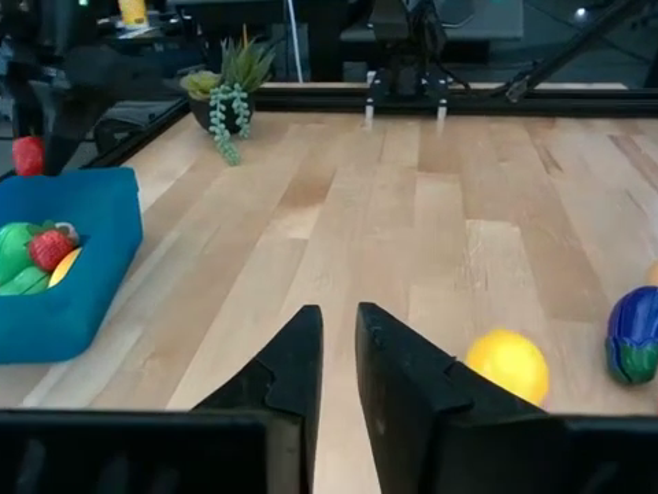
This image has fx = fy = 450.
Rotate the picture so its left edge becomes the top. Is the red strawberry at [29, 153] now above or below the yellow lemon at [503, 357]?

above

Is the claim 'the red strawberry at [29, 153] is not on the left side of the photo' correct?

no

